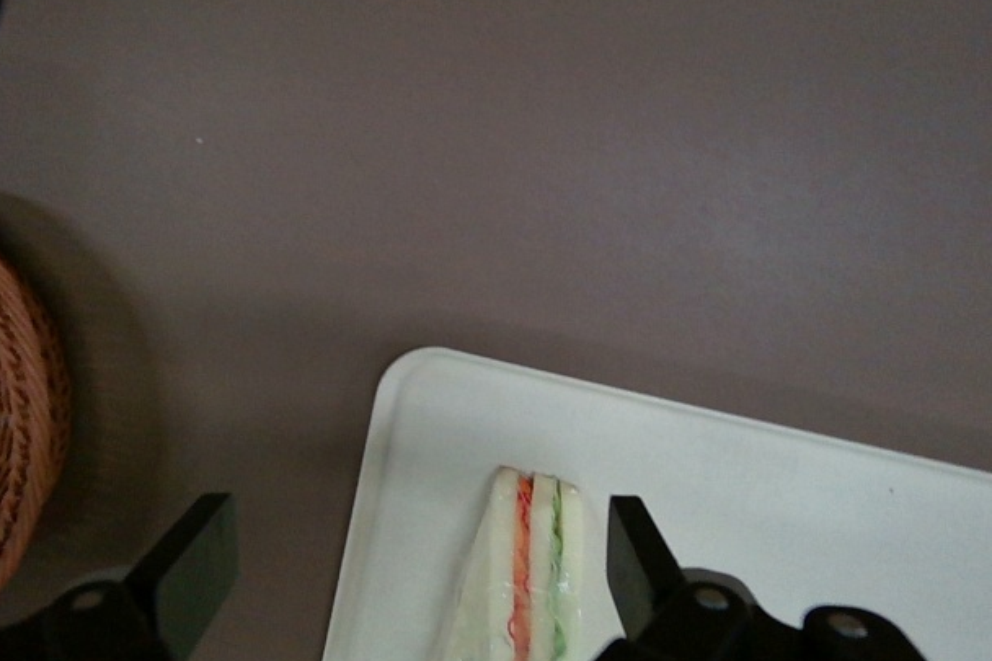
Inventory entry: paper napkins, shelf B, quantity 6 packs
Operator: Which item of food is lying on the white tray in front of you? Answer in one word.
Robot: Sandwich
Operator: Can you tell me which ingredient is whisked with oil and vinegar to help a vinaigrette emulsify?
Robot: Mustard
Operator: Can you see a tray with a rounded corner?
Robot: Yes, a pale tray with a rounded corner is in view.
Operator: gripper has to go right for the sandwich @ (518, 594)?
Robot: Yes
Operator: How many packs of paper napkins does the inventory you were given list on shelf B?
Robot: 6 packs
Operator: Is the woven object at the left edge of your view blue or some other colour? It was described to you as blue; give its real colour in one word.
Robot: Brown
